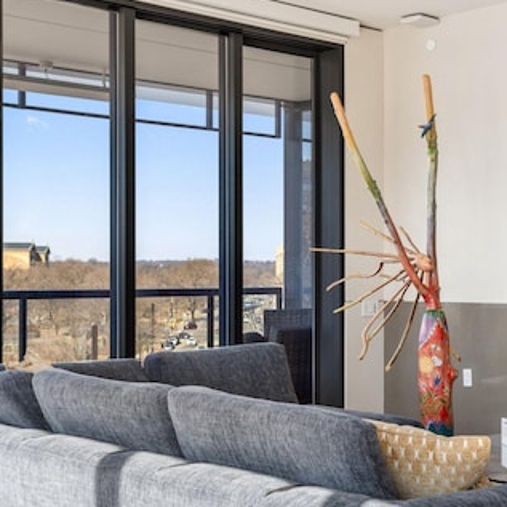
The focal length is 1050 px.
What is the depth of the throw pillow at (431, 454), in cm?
269.1
